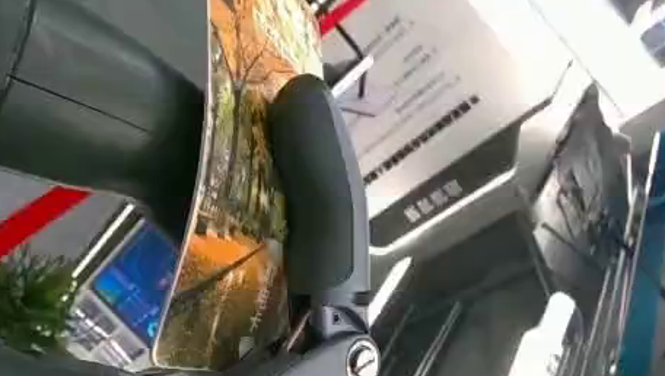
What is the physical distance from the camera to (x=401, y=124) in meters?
6.27

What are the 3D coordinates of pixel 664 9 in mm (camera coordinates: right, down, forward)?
(2770, -1483, 5568)

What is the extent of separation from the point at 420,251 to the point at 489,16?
96.59 inches

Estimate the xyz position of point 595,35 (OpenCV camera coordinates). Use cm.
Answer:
(231.7, -133.3, 583.7)

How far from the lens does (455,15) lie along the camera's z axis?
569.8cm

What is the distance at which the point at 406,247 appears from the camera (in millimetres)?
6809

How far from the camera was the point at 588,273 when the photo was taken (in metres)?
3.07

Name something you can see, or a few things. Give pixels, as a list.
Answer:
- card (242,142)

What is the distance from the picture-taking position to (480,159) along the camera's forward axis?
240.82 inches

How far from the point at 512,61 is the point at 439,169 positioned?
122.4cm

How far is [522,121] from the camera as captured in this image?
583.0cm

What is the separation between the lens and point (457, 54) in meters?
5.82

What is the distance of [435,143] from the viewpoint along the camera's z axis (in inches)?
245.20
